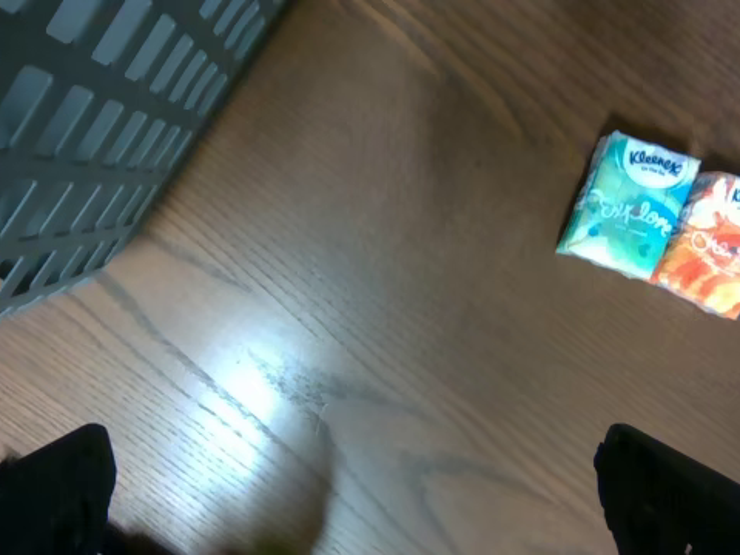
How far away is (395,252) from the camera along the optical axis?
1.064 ft

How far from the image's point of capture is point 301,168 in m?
0.32

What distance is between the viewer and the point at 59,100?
159mm

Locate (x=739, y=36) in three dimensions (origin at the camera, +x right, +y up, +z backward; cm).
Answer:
(22.2, 14.5, -30.7)

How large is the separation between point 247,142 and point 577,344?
0.25m

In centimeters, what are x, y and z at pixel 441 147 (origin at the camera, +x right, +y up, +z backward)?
(4.5, 8.2, -31.7)

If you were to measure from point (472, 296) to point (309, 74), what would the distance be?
17.5 centimetres

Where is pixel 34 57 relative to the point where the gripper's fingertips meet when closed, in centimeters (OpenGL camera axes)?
(-9.0, 9.6, -4.1)

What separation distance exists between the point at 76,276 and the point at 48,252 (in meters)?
0.06

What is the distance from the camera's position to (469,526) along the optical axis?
0.34 metres

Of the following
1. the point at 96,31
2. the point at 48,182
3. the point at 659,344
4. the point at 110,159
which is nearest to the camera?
the point at 96,31

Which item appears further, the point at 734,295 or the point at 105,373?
the point at 105,373

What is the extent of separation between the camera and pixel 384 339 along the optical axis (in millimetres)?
330

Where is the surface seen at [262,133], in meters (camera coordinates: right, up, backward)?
(-0.069, 0.092, -0.319)

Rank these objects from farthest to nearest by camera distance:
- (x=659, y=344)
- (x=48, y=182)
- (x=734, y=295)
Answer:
(x=659, y=344) → (x=734, y=295) → (x=48, y=182)

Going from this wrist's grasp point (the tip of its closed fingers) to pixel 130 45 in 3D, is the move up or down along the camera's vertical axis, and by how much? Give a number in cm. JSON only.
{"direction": "up", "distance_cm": 11.7}

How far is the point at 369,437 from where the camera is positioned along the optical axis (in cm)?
33.7

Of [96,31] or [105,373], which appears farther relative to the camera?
[105,373]

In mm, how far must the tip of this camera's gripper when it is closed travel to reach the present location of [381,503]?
274

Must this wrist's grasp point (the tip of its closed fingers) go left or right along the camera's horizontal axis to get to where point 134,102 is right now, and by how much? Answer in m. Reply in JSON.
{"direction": "left", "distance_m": 0.094}

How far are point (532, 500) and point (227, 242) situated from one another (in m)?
0.27

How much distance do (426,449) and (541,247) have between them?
0.501ft

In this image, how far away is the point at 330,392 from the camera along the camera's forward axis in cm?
33.4

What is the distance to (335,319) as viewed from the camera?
1.080 ft

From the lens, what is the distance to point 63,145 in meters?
0.18

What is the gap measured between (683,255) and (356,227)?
0.629 feet

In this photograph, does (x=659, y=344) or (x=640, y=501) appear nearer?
(x=640, y=501)
